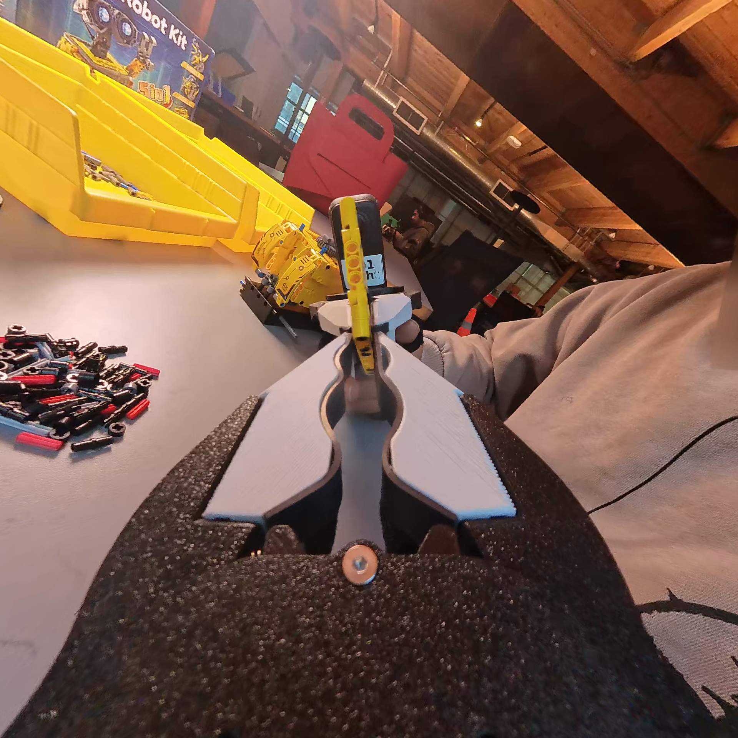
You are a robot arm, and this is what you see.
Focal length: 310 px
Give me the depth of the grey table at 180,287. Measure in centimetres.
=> 32.4 centimetres
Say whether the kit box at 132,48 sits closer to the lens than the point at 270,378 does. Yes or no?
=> no
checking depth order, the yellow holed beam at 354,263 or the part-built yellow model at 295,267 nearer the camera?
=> the yellow holed beam
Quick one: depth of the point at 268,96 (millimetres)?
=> 4020 millimetres
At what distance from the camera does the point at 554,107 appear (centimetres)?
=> 329.3 centimetres
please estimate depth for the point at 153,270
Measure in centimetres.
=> 32.1 centimetres
